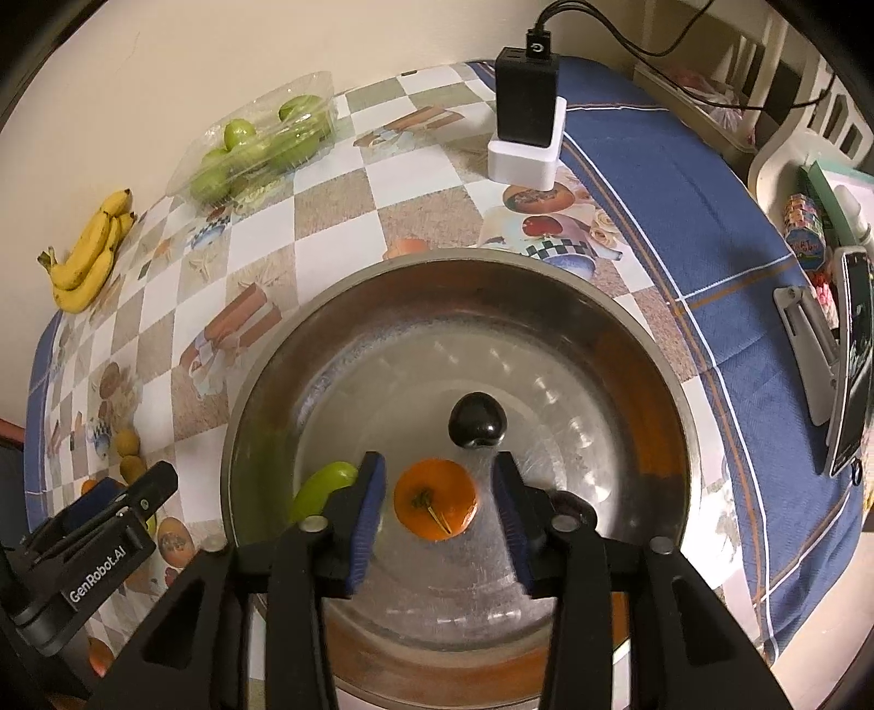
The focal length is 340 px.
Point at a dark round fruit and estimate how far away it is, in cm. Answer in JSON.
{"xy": [477, 421], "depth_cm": 14.8}
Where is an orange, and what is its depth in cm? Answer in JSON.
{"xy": [435, 500], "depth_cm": 13.0}
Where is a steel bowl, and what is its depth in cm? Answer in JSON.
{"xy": [547, 273], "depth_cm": 15.2}
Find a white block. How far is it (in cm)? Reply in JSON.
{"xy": [523, 162], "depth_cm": 19.0}
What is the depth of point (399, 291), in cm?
17.3
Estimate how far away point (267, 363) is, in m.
0.16
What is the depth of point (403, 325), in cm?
18.4
